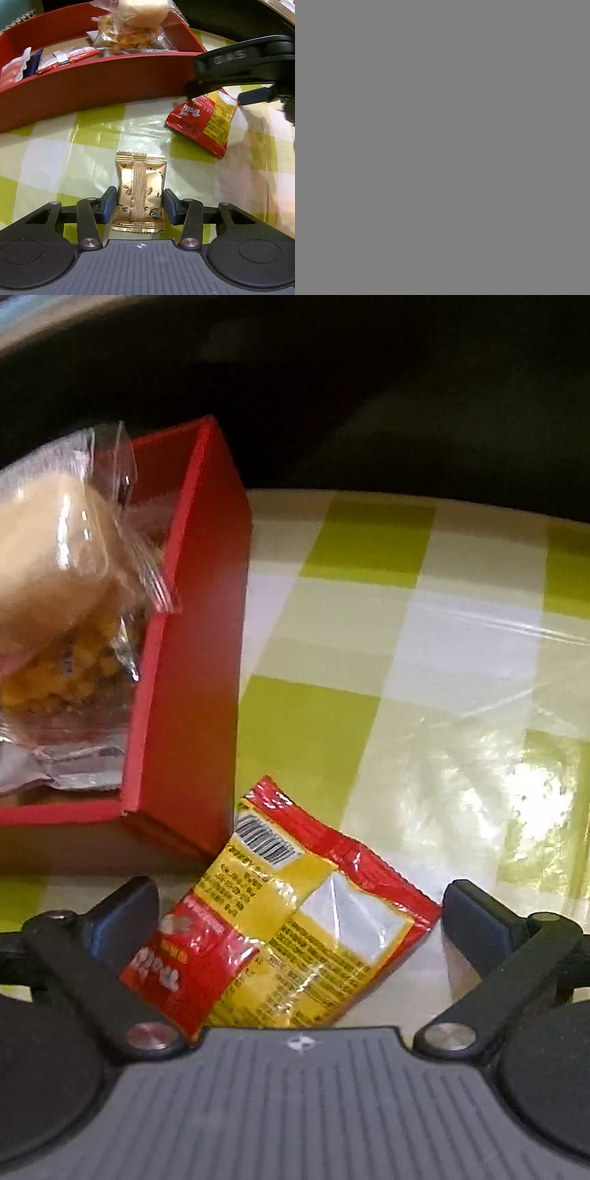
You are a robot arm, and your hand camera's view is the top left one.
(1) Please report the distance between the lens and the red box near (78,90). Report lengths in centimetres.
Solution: Approx. 15.2 centimetres
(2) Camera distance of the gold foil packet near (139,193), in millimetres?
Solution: Approx. 141 millimetres
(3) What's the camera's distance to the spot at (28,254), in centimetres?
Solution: Approx. 4.1 centimetres
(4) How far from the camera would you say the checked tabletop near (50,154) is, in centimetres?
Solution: Approx. 16.2 centimetres
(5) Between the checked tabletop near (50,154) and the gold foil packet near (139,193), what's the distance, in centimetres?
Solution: Approx. 10.4 centimetres
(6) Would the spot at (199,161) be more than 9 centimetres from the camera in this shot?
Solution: Yes
